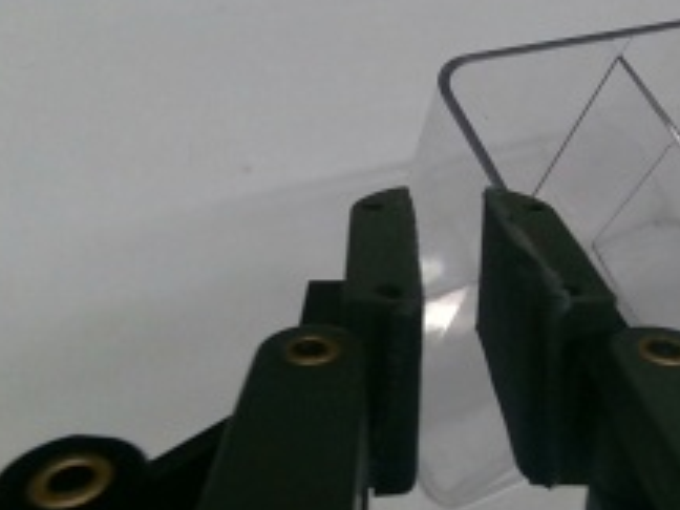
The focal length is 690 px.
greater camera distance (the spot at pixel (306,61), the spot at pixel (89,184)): spot at pixel (306,61)
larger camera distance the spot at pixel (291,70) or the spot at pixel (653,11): spot at pixel (653,11)
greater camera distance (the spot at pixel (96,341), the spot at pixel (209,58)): spot at pixel (209,58)
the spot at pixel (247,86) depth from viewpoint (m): 0.244
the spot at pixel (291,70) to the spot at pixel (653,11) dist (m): 0.170
